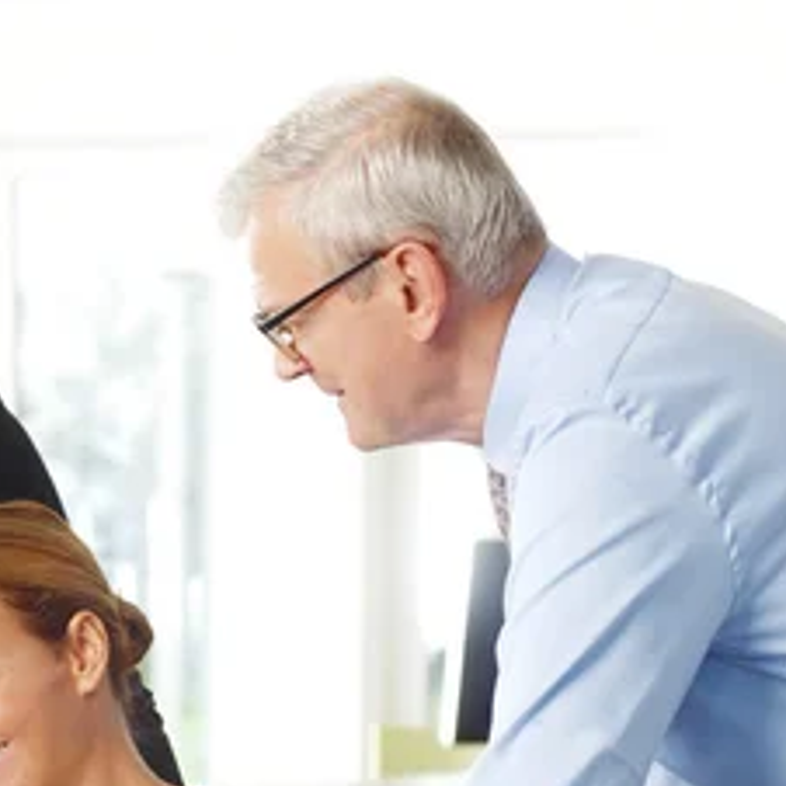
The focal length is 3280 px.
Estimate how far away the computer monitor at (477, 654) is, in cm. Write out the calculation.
Edges: (493, 537), (462, 747)
Real size ≈ 38.7 cm
Size in pixels = √((493 − 462)² + (747 − 537)²) = 212 px
Distance = focal length × real size / size in pixels = 3280 × 38.7 / 212 = 598.8 cm
